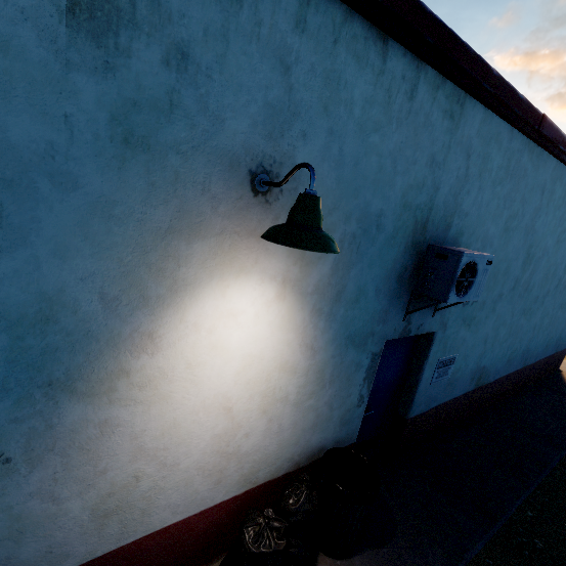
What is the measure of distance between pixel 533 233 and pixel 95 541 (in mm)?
6791

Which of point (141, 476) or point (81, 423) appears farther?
point (141, 476)

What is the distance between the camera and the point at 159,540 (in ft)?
8.74

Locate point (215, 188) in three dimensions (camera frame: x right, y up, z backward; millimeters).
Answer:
(-422, 581, -2014)

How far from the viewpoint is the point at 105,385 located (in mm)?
1983

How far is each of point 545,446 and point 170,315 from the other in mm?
7521

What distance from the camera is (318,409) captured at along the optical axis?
11.3 feet

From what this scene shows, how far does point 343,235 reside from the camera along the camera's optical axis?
9.28 feet

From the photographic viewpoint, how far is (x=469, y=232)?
4.15 metres

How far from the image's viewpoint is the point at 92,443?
6.73ft

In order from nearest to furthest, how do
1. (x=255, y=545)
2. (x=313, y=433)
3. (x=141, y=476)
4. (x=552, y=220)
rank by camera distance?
(x=141, y=476), (x=255, y=545), (x=313, y=433), (x=552, y=220)

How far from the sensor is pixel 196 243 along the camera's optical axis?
2.05 metres

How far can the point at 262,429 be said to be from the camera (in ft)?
9.83

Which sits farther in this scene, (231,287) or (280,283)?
(280,283)

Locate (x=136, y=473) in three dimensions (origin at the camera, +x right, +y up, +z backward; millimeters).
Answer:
(-1063, -1378, -2323)

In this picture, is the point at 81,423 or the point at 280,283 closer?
the point at 81,423

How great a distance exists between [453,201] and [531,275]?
3584mm

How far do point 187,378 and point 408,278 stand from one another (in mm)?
2566

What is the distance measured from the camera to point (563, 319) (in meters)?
8.63

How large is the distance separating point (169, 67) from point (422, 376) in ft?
15.2

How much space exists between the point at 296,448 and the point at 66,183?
3127mm

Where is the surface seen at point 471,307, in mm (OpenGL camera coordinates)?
(2758, -364, -4928)

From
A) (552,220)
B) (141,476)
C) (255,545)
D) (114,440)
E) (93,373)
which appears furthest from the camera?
(552,220)
